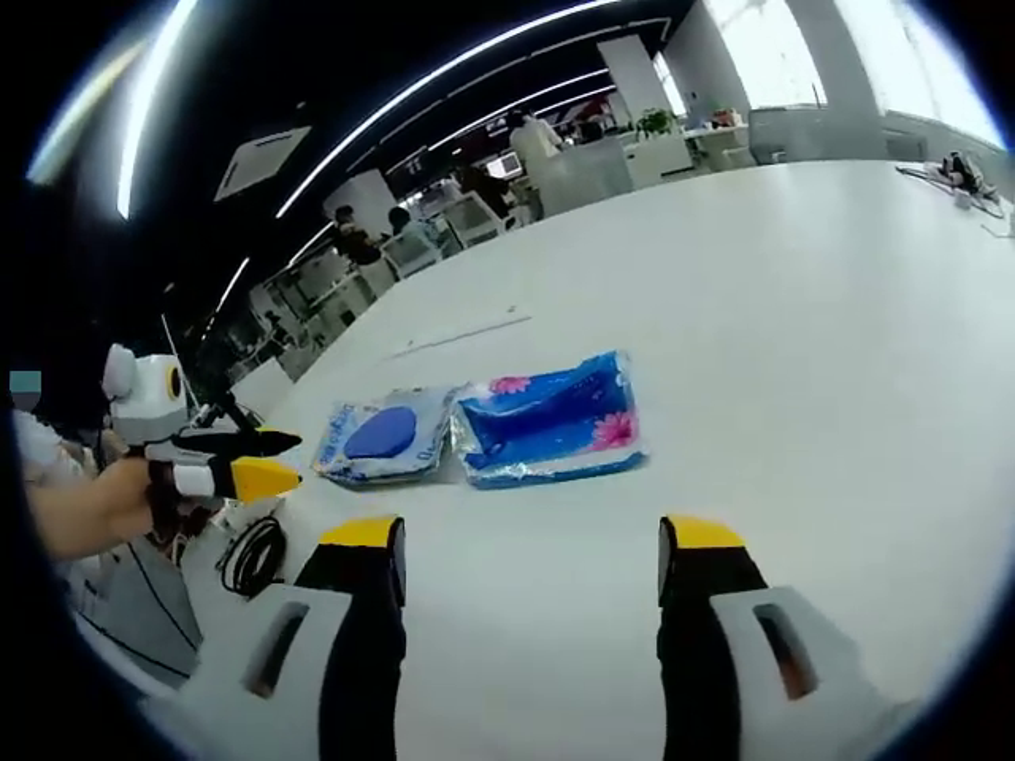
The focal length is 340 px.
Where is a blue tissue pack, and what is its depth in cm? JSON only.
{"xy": [551, 427], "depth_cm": 23.8}
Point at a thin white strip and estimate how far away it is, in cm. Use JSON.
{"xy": [383, 111], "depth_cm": 296.4}
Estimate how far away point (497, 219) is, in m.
2.429
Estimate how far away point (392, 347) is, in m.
0.577
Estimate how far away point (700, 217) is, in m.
0.459
